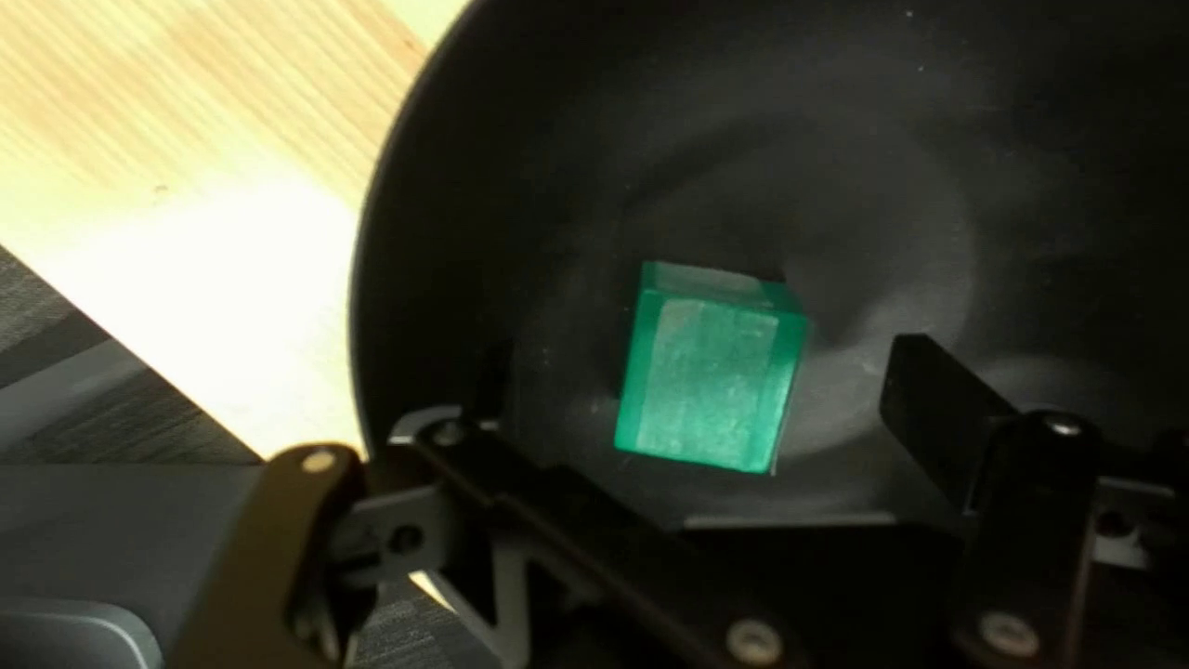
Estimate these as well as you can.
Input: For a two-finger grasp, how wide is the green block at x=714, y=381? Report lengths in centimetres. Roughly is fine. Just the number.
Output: 4
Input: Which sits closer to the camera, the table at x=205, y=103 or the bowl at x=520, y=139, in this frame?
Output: bowl
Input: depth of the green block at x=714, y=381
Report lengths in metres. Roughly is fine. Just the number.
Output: 0.16
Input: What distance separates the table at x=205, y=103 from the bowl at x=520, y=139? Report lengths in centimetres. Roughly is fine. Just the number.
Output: 10
